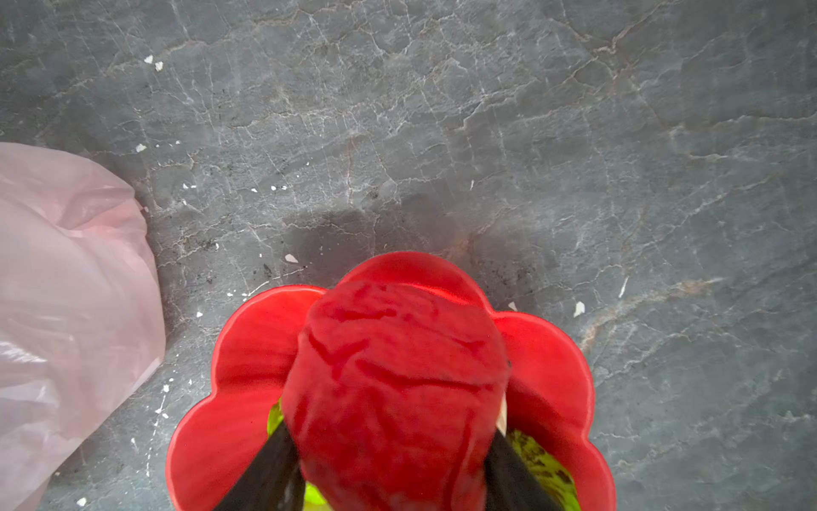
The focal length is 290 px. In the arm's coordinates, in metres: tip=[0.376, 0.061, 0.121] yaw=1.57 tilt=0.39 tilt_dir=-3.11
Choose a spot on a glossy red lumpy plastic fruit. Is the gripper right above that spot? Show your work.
Glossy red lumpy plastic fruit: pixel (398, 377)
Where the gripper would land: (388, 419)
Offset right in the picture ≈ 0.003 m
Offset up in the picture ≈ 0.024 m
Picture right, in the arm's axes = (cos(yaw), sin(yaw)) = (cos(1.57), sin(1.57)) = (0.001, 1.000)
Picture up, in the arm's axes = (-sin(yaw), cos(yaw)) = (-1.000, 0.001)
Move = offset right × picture right + offset up × picture up = 0.003 × (0.001, 1.000) + 0.024 × (-1.000, 0.001) = (-0.024, 0.003) m
Goal = tip + move = (0.376, 0.061) + (-0.024, 0.003) = (0.352, 0.064) m
Length of the move = √((-0.024)² + 0.003²) = 0.024 m
Lined up (within 0.02 m)? 0.024 ≥ 0.02, so no
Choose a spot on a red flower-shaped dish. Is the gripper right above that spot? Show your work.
Red flower-shaped dish: pixel (247, 345)
Where the gripper would land: (388, 419)
Offset right in the picture ≈ -0.082 m
Offset up in the picture ≈ -0.003 m
Picture right, in the arm's axes = (cos(yaw), sin(yaw)) = (cos(1.57), sin(1.57)) = (0.001, 1.000)
Picture up, in the arm's axes = (-sin(yaw), cos(yaw)) = (-1.000, 0.001)
Move = offset right × picture right + offset up × picture up = -0.082 × (0.001, 1.000) + (-0.003) × (-1.000, 0.001) = (0.003, -0.082) m
Goal = tip + move = (0.376, 0.061) + (0.003, -0.082) = (0.379, -0.021) m
Length of the move = √(0.003² + (-0.082)²) = 0.082 m
Lined up (within 0.02 m)? 0.082 ≥ 0.02, so no
